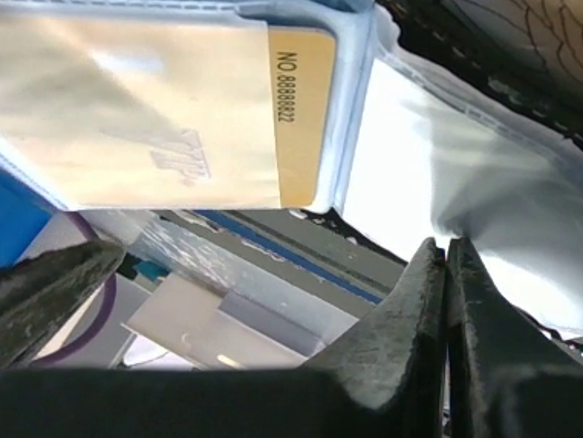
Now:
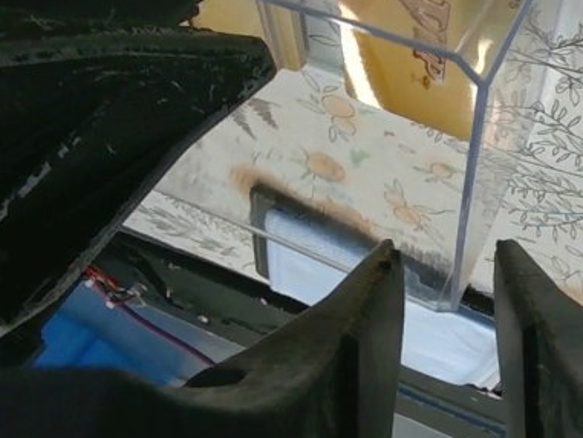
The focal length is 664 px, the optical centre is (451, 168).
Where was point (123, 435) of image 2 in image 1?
on the gripper
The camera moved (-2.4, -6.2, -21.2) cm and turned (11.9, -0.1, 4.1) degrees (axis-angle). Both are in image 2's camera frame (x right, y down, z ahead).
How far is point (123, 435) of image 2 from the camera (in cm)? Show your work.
Same point in image 1: it moves with the camera, so can't triangulate
Depth ≈ 3.2 cm
